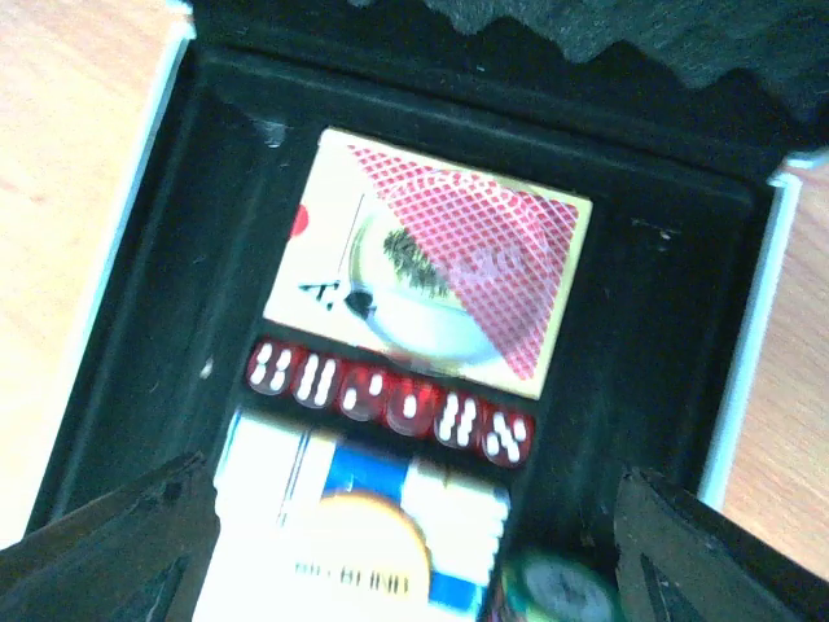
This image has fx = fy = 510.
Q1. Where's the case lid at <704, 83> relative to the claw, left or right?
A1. right

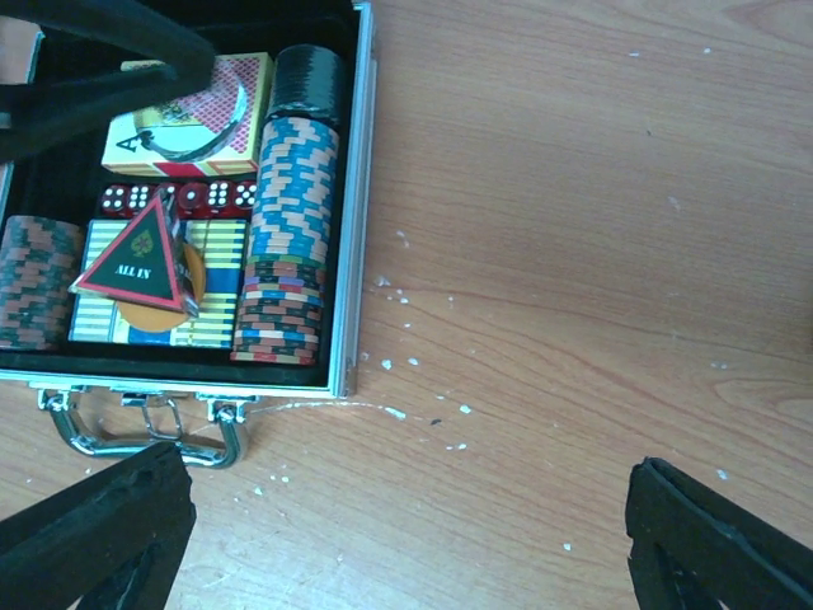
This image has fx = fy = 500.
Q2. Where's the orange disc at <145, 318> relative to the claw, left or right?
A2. left

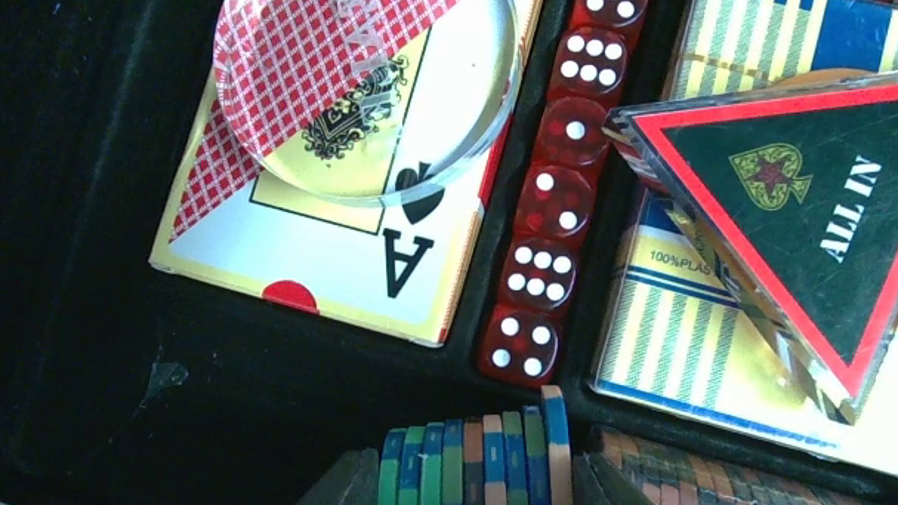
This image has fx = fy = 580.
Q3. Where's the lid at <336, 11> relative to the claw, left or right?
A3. left

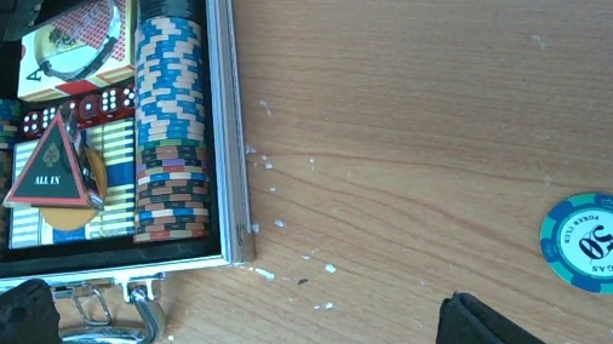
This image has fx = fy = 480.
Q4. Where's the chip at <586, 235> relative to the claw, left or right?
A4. right

